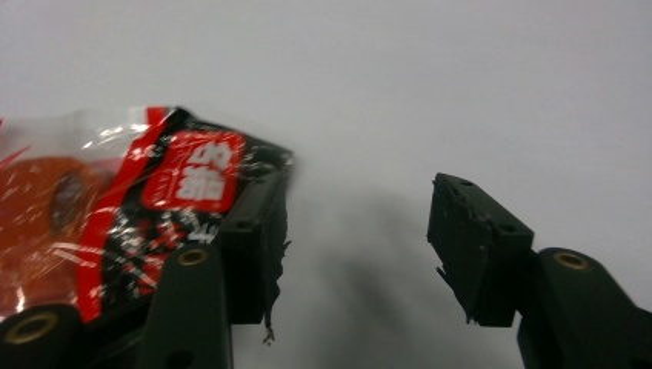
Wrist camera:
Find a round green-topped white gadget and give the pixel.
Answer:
I can't find the round green-topped white gadget in this picture.
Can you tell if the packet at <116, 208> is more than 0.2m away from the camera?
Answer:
No
